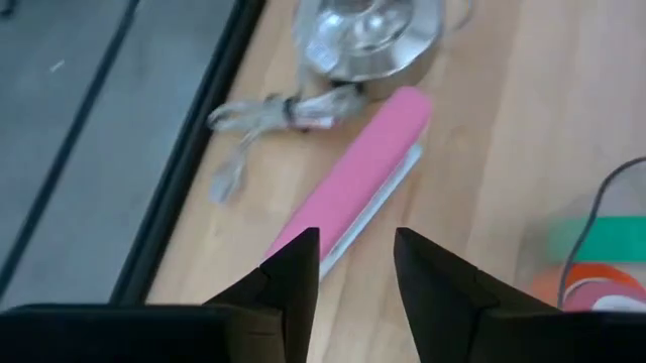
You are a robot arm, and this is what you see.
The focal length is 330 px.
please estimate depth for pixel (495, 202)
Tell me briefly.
About 0.248 meters.
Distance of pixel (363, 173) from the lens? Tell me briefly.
Roughly 0.198 meters from the viewpoint.
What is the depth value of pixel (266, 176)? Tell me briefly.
Roughly 0.287 meters.
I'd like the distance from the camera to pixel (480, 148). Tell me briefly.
Approximately 0.260 meters.
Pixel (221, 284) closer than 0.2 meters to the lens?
No
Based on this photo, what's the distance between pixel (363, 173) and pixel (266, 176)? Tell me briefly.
Looks like 0.117 meters.
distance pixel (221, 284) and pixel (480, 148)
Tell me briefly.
Approximately 0.239 meters.
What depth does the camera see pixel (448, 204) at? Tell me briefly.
About 0.254 meters.
